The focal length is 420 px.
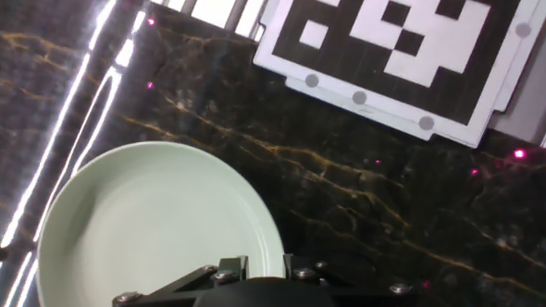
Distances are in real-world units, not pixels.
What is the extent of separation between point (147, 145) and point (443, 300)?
0.238m

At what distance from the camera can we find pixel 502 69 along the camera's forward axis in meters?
0.285

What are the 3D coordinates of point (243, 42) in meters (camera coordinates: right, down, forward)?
(-0.023, -0.087, 0.326)

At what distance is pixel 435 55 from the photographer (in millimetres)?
294

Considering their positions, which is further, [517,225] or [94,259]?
[94,259]

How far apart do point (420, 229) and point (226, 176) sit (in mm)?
144

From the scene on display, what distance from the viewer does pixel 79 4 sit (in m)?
0.355

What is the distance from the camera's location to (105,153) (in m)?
0.348

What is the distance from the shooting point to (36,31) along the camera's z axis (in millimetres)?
362

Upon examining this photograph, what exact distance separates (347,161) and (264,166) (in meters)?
0.063

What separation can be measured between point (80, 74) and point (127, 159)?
0.094 m

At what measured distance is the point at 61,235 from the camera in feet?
1.092

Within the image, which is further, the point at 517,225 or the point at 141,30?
the point at 141,30

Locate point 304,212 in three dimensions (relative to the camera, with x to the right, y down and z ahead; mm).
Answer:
(23, 44, 315)

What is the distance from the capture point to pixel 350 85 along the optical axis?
30.4 centimetres

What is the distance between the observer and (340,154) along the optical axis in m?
0.310

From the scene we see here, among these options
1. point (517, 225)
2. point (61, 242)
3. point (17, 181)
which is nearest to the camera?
point (517, 225)

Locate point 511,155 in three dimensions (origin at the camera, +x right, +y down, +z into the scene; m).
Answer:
(0.163, 0.002, 0.287)

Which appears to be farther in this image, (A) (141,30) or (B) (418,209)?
(A) (141,30)

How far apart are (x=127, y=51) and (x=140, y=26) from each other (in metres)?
0.023

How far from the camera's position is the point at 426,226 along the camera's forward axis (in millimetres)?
298

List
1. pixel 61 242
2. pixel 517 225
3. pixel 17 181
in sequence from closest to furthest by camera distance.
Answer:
pixel 517 225 < pixel 61 242 < pixel 17 181

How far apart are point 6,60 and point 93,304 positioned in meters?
0.225
